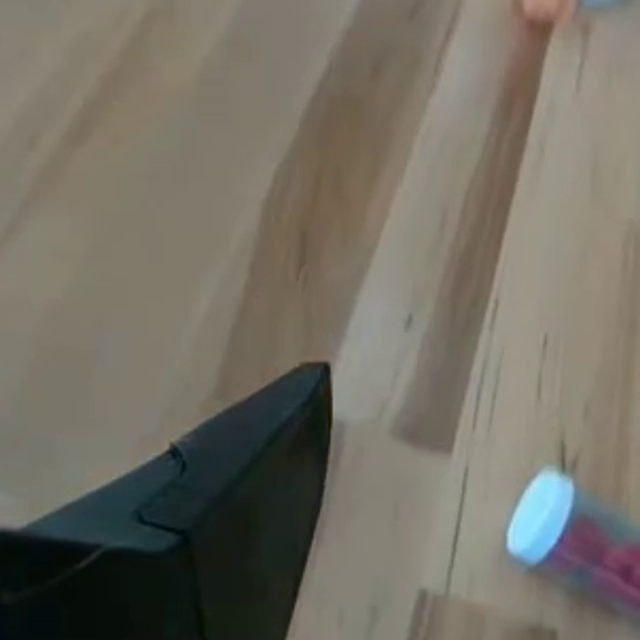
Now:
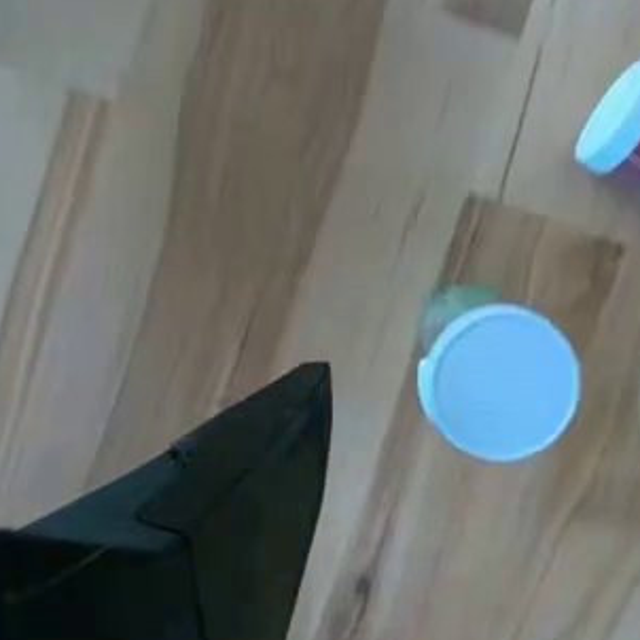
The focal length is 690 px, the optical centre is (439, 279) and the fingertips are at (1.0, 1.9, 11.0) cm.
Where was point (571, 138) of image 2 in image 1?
[501, 535]
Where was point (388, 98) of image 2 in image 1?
[348, 510]
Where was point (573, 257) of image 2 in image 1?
out of view
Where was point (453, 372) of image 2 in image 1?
out of view
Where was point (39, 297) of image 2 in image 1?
out of view
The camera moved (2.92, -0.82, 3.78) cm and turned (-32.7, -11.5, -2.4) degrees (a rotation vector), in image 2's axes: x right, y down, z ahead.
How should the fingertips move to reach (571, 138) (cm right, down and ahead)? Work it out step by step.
Same point in image 1: (501, 535)
Lens distortion: small
Corrected for the turn = (501, 535) rotated by (32.7, 11.5, 2.4) degrees = (641, 134)
Disparity in x = 641 − 571 = 70 px
Pixels from centre = 641 − 439 = 202 px
Depth = (focal length × move right − pixels from centre × move ahead) / disparity = (690 × 2.92 − 202 × 3.78) / 70 = (2014.8 − 763.56) / 70 = 1251.24 / 70 = 17.9 cm
Right of the camera = (x − centre x) × depth / focal length = (571 − 439) × 17.9 / 690 = 3.4 cm
Down from the camera = (y − centre y) × depth / focal length = (138 − 279) × 17.9 / 690 = -3.7 cm
From the fingertips = (right, down, depth) − fingertips = (3.4, -3.7, 17.9) − (1.0, 1.9, 11.0) = (2.4, -5.6, 6.9) cm
Is that point where the fingertips would close? no
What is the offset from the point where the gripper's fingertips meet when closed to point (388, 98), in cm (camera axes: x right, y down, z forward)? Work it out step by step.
Same point in image 1: (348, 510)
Lens distortion: small
Corrected for the turn = (348, 510) rotated by (32.7, 11.5, 2.4) degrees = (490, 102)
Disparity in x = 490 − 388 = 102 px
Pixels from centre = 490 − 439 = 51 px
Depth = (focal length × move right − pixels from centre × move ahead) / disparity = (690 × 2.92 − 51 × 3.78) / 102 = (2014.8 − 192.78) / 102 = 1822.02 / 102 = 17.9 cm
Right of the camera = (x − centre x) × depth / focal length = (388 − 439) × 17.9 / 690 = -1.3 cm
Down from the camera = (y − centre y) × depth / focal length = (98 − 279) × 17.9 / 690 = -4.7 cm
From the fingertips = (right, down, depth) − fingertips = (-1.3, -4.7, 17.9) − (1.0, 1.9, 11.0) = (-2.3, -6.6, 6.9) cm
Is that point where the fingertips would close? no
